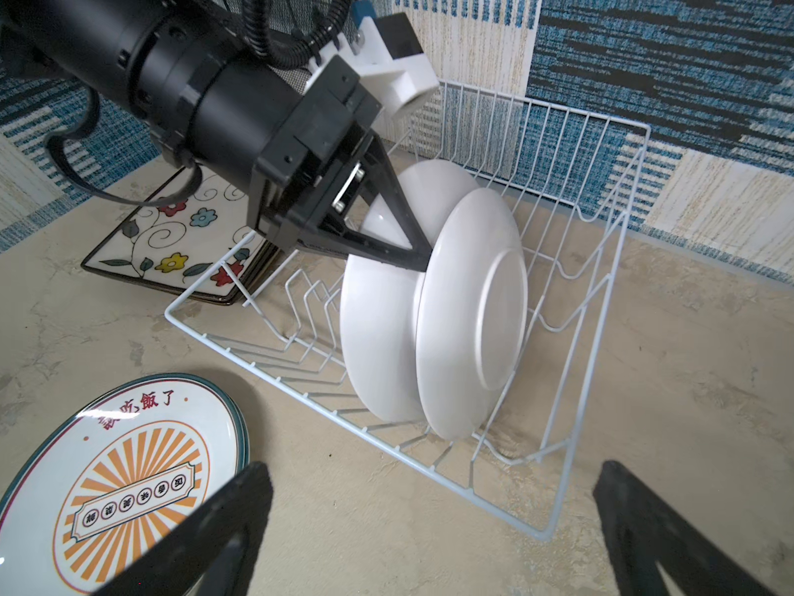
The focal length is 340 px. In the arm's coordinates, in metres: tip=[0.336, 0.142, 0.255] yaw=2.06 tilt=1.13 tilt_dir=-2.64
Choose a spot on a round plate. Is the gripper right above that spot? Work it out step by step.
Round plate: at (471, 319)
Going straight down, the gripper lands at: (442, 549)
Gap right in the image ~ 0.022 m
Gap up in the image ~ 0.115 m
Image right, in the arm's axes = (cos(yaw), sin(yaw)) = (cos(2.06), sin(2.06)) = (-0.470, 0.883)
Image up, in the arm's axes = (-sin(yaw), cos(yaw)) = (-0.883, -0.470)
Move = gap right * image right + gap up * image up = 0.022 * (-0.470, 0.883) + 0.115 * (-0.883, -0.470) = (-0.112, -0.035) m
New position = tip + move = (0.336, 0.142) + (-0.112, -0.035) = (0.224, 0.107) m
Distance to move = sqrt((-0.112)**2 + (-0.035)**2) = 0.117 m
Lined up (within 0.02 m)? 0.117 >= 0.02, so no
